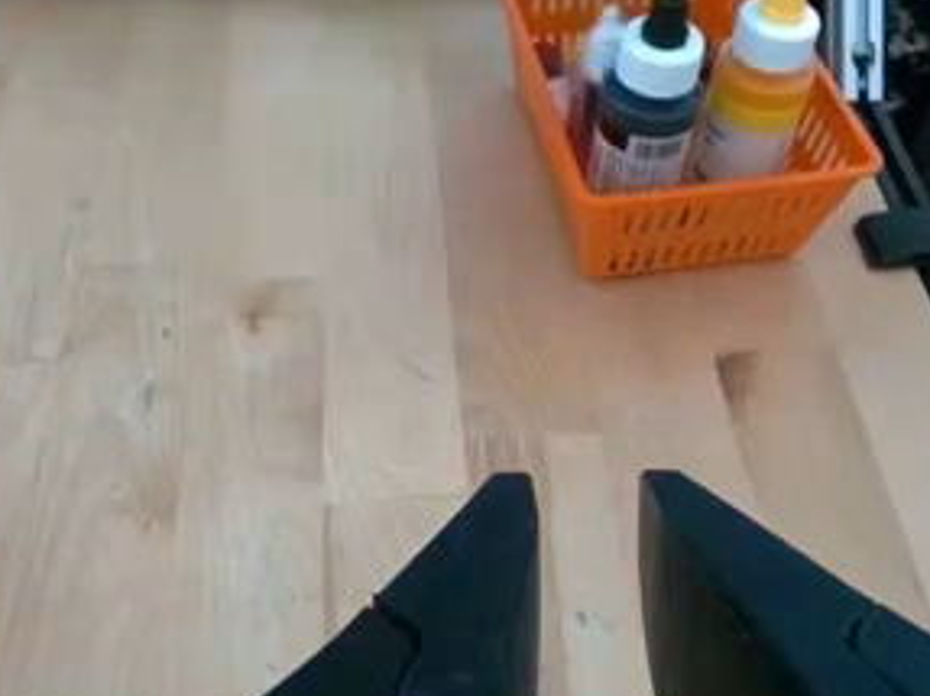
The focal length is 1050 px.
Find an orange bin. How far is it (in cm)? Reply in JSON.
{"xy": [720, 221], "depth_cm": 38.1}
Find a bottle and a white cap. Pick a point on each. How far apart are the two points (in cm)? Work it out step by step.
Bottle: at (766, 69), depth ≈ 36.0 cm
White cap: at (662, 72), depth ≈ 34.8 cm
Offset across the image ≈ 3.8 cm
Depth offset = 36.0 − 34.8 = 1.2 cm
Total distance = √(offset across the image² + depth offset²) = √(3.8² + 1.2²) = 4.0 cm
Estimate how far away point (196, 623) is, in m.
0.315
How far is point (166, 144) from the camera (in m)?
0.445
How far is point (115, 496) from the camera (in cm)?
34.0
